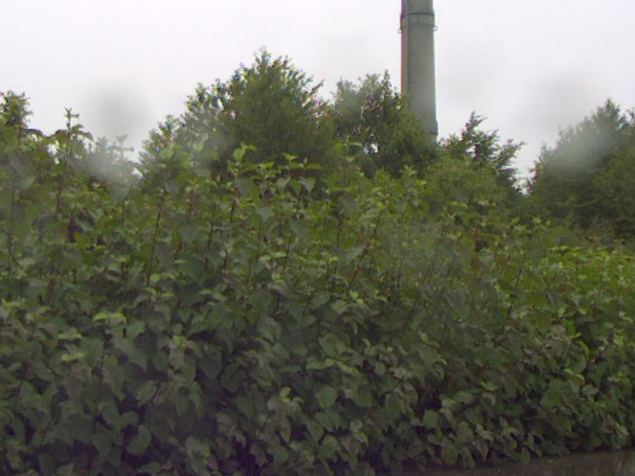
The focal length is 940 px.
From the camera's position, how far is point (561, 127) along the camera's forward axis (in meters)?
58.4

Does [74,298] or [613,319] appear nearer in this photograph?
[74,298]

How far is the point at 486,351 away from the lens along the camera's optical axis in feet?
10.7

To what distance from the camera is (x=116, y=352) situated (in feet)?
9.24

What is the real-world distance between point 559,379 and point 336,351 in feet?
3.14

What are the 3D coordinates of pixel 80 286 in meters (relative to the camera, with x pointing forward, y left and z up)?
(2.86, 0.74, -0.15)

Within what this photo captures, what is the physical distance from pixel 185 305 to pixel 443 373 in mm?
1027

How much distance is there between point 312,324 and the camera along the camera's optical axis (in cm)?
308

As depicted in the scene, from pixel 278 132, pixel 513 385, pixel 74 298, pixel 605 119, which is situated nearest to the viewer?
pixel 74 298

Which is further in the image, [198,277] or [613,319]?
[613,319]

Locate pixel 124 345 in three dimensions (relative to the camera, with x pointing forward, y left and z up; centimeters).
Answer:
(277, 58, -31)

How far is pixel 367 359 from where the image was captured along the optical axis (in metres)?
3.02

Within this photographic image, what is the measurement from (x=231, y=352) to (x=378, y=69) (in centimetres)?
4265

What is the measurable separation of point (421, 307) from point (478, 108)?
45422mm

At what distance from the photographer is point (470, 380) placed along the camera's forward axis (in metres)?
3.48

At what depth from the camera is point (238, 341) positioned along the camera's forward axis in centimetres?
300

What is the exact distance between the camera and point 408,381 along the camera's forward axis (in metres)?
3.54

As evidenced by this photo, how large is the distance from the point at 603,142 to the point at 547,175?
11.9 ft

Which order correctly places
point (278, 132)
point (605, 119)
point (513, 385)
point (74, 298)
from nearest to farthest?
1. point (74, 298)
2. point (513, 385)
3. point (278, 132)
4. point (605, 119)

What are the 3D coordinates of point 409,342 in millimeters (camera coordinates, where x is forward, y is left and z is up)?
(3174, -286, -329)

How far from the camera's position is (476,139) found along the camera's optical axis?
47155 millimetres

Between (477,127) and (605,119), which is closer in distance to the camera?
(477,127)

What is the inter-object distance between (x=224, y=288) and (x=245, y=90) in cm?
2863
